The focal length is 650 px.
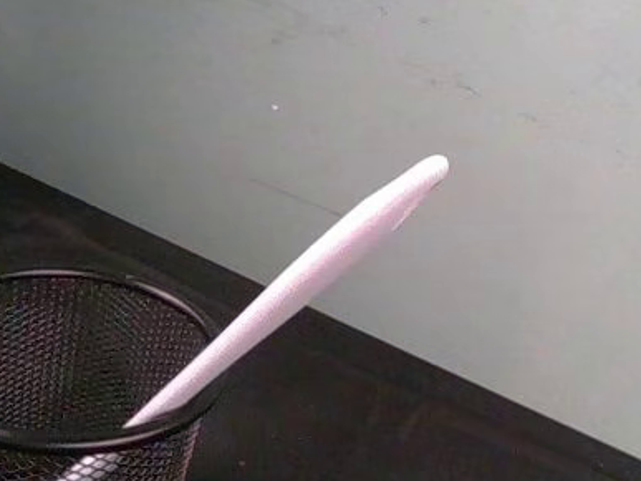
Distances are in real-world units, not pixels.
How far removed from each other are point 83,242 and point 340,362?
0.189 meters

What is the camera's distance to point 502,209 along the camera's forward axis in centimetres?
69.0

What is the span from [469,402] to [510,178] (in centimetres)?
33.8

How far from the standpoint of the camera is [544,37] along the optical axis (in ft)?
2.054

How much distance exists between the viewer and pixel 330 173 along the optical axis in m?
0.754

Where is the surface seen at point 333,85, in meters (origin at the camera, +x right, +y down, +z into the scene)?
(0.016, -0.167, 0.722)

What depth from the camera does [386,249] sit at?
2.476ft

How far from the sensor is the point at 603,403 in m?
0.713

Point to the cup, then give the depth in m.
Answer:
(48, 468), 0.166 m

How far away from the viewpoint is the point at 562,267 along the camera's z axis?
26.93 inches

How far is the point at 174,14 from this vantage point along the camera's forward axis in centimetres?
77.0

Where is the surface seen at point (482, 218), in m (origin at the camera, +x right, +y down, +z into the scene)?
(0.177, -0.024, 0.701)

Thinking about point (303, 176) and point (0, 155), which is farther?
point (0, 155)

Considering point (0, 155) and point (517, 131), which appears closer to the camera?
point (517, 131)

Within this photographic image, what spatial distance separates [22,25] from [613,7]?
2.261 feet

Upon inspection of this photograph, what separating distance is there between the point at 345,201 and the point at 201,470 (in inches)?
18.97

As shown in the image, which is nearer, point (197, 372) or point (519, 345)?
point (197, 372)

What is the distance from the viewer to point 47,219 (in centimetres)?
46.2
